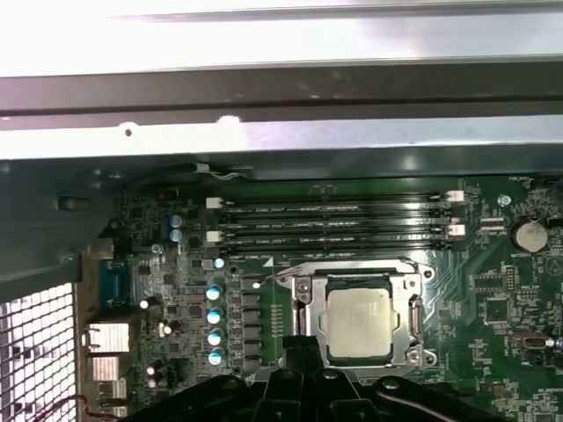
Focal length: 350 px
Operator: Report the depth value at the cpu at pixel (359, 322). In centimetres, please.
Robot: 21.8 cm
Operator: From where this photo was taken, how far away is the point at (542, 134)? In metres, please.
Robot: 0.078 m
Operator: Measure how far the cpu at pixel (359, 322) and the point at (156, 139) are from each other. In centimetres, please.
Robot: 18.1 cm
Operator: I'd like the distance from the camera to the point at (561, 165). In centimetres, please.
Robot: 20.3 cm
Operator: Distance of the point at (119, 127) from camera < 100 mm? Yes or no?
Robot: yes
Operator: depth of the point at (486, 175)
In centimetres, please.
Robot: 22.7 cm
